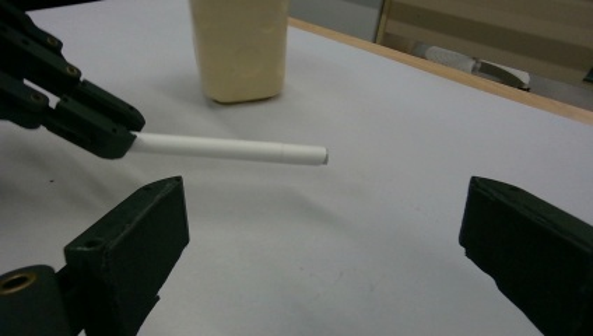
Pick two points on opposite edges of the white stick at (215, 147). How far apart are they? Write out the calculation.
True span ≈ 11.7 cm
Edges: (135, 141), (327, 157)
Apparent span = √((327 - 135)² + (157 - 141)²) = 193 px
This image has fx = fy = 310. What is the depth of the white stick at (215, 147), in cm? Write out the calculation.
Distance from the camera = focal length · true span / apparent span = 310 · 11.7 / 193 = 18.8 cm
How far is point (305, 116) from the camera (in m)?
0.295
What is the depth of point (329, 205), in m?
0.213
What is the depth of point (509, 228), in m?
0.074
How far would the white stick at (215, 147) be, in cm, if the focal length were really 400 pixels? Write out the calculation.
Distance from the camera = focal length · true span / apparent span = 400 · 11.7 / 193 = 24.2 cm
